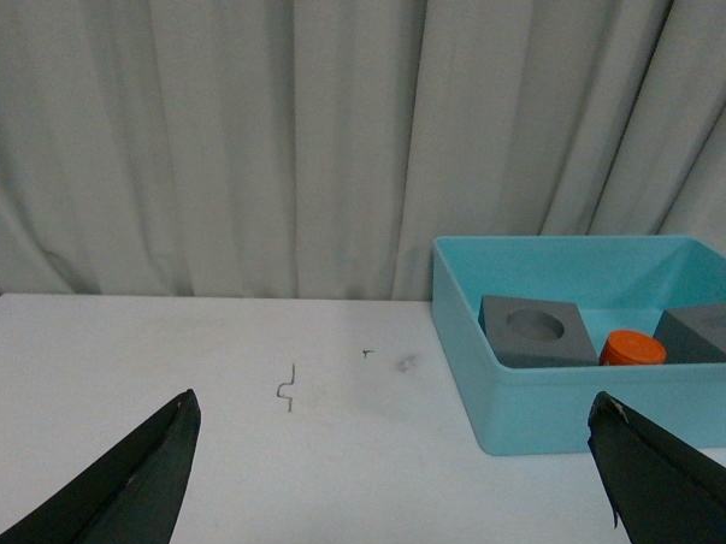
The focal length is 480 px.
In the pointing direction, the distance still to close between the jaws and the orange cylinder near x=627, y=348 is 24.8 centimetres.
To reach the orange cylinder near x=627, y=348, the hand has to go right.
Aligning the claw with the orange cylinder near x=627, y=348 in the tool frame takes 23.4 centimetres to the right and 17.0 centimetres down.
